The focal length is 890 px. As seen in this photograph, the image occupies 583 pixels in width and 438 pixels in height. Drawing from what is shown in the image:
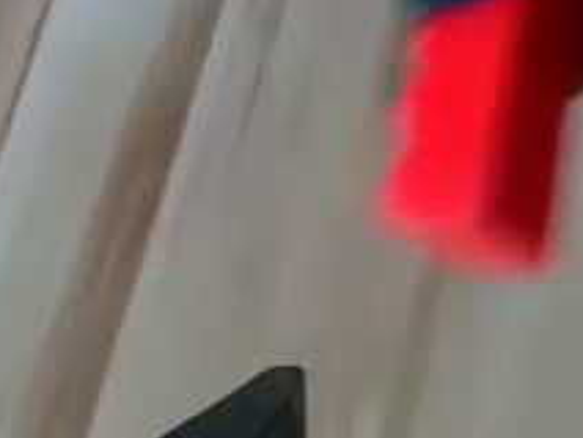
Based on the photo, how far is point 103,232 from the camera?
0.25m

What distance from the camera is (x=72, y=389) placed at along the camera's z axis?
0.25 meters

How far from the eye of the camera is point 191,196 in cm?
26.2

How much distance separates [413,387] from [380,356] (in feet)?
0.05

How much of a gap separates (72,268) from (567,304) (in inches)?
6.67

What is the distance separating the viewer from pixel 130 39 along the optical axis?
0.26 metres

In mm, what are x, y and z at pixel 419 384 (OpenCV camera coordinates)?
(42, 54, 285)

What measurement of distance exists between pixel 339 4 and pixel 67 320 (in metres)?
0.13

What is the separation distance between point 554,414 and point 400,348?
0.222ft

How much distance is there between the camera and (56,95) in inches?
9.86

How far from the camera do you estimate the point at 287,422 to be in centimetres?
9.3

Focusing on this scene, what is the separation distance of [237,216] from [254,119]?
2.9 centimetres

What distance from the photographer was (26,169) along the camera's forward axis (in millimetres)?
246

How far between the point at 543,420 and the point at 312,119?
0.432 ft

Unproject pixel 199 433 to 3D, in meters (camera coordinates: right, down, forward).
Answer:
(-0.009, 0.021, 0.087)

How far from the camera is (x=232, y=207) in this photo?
10.47 inches

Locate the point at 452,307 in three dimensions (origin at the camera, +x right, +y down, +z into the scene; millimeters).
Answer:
(54, 29, 292)

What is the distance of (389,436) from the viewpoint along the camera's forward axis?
279mm
